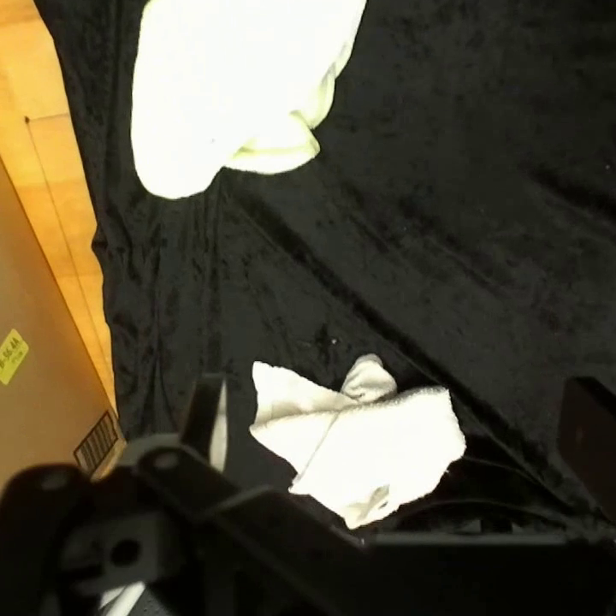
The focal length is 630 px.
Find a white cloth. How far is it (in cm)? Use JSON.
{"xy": [366, 439], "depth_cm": 55.5}
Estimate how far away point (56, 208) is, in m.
0.598
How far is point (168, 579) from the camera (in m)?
0.115
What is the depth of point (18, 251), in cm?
58.0
